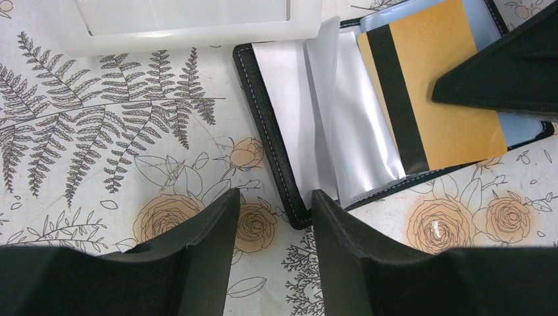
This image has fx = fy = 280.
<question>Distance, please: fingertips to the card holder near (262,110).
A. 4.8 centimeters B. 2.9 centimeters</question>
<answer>A. 4.8 centimeters</answer>
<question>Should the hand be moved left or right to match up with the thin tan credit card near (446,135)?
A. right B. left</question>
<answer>A. right</answer>
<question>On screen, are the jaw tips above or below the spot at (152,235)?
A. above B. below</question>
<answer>A. above</answer>
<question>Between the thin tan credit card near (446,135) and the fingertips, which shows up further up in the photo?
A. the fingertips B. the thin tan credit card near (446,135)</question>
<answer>B. the thin tan credit card near (446,135)</answer>
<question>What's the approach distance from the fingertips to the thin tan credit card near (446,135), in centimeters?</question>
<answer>2.5 centimeters</answer>
